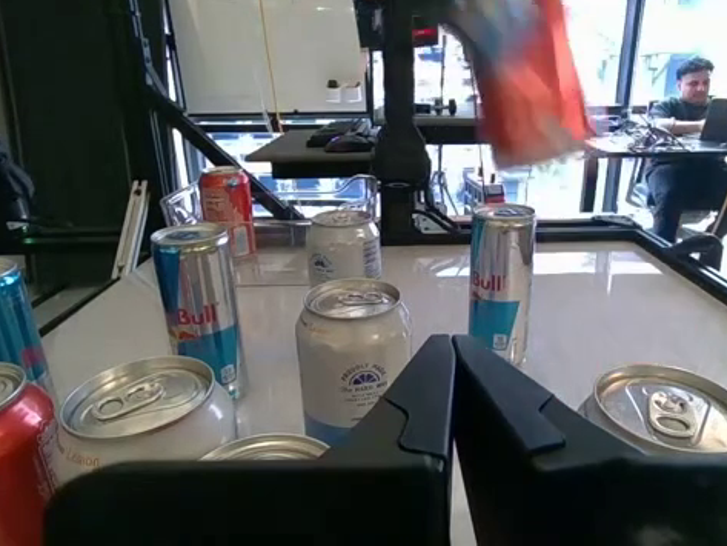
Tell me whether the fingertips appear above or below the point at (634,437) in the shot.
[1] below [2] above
2
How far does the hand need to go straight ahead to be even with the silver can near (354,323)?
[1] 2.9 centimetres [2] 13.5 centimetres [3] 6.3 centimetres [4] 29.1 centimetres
2
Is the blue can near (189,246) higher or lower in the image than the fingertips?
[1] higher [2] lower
1
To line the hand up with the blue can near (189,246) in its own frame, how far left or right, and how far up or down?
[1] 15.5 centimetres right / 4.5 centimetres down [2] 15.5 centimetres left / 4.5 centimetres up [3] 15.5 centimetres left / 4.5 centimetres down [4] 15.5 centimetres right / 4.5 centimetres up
3
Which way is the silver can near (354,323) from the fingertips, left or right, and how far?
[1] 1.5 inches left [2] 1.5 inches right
1
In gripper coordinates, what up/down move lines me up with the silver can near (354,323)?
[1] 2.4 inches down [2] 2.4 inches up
1
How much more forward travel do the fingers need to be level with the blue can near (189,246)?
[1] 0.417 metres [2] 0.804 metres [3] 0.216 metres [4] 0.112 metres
3
